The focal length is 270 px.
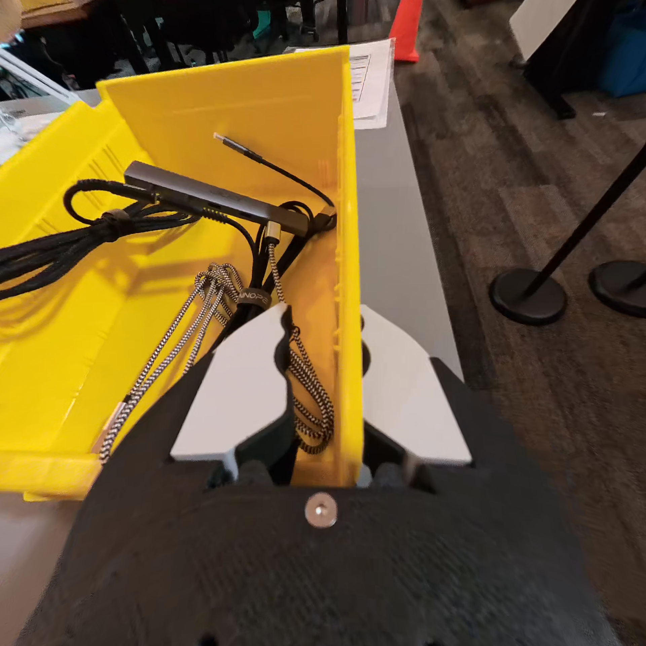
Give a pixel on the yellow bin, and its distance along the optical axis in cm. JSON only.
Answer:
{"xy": [344, 244], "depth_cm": 10.8}

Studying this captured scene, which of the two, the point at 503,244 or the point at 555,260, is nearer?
the point at 555,260

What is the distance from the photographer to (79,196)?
0.616ft

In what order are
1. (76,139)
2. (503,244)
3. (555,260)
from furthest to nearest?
(503,244) → (555,260) → (76,139)

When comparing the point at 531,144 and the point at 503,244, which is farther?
the point at 531,144

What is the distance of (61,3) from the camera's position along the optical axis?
1293 millimetres

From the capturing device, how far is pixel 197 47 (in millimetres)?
1748

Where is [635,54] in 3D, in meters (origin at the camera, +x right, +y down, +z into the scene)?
(1.678, -1.439, 1.454)

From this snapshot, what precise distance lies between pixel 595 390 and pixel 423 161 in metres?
1.329

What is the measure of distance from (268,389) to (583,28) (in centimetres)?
245.8

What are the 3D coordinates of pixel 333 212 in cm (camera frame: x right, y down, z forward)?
(0.9, -10.0, 24.4)

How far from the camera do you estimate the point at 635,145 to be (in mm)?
1370

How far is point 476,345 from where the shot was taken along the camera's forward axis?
93.9 cm

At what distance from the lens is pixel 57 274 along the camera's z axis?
14.9 cm

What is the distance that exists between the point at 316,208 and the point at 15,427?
259 mm

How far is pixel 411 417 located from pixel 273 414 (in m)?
0.037

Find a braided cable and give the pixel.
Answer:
(307, 384)

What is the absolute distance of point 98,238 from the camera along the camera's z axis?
167 mm

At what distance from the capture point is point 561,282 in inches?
40.39
